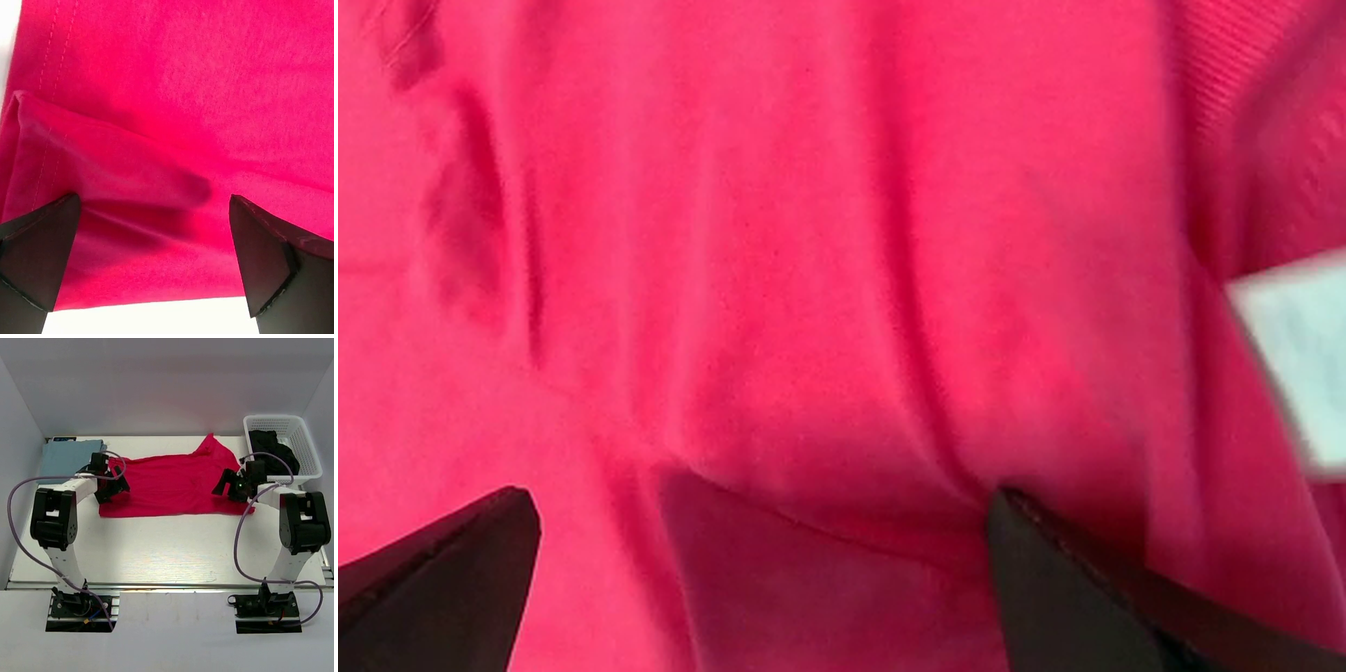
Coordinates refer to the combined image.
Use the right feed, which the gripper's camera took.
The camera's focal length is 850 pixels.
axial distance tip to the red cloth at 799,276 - 3.3 cm
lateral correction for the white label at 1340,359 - right
